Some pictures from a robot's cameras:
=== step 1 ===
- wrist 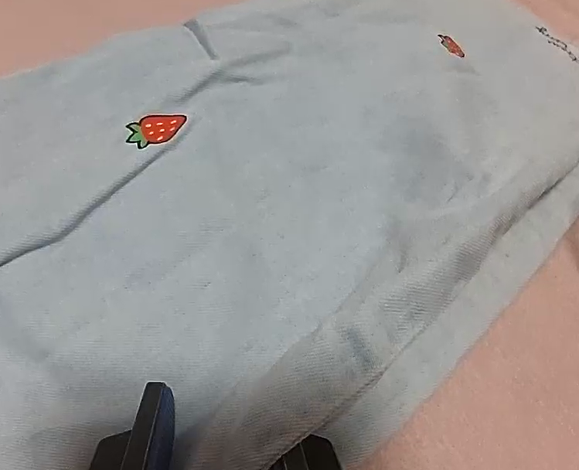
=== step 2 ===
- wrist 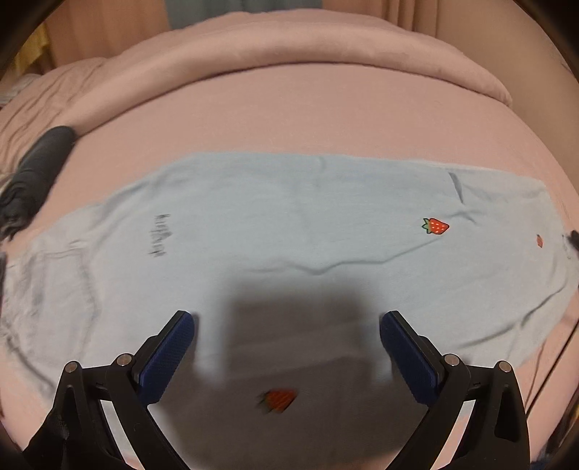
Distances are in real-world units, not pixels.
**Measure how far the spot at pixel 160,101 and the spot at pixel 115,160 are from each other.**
My estimate is 0.147 m.

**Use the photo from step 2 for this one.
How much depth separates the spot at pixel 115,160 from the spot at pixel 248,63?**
0.078 m behind.

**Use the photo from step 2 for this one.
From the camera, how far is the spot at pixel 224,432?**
Depth: 0.080 m.

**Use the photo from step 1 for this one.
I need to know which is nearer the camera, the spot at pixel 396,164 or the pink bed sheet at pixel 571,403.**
I'd say the pink bed sheet at pixel 571,403.

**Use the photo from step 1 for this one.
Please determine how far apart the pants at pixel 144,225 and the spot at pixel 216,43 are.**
Around 0.099 m.

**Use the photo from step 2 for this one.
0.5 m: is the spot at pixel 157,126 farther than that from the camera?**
No

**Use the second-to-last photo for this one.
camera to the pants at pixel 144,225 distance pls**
I'd estimate 0.135 m.

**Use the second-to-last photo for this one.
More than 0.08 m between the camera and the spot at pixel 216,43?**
Yes

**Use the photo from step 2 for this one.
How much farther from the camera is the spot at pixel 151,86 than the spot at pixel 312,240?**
Roughly 0.124 m.

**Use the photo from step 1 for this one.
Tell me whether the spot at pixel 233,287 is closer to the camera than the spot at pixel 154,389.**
No

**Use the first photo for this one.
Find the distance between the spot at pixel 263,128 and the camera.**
Roughly 0.164 m from the viewpoint.

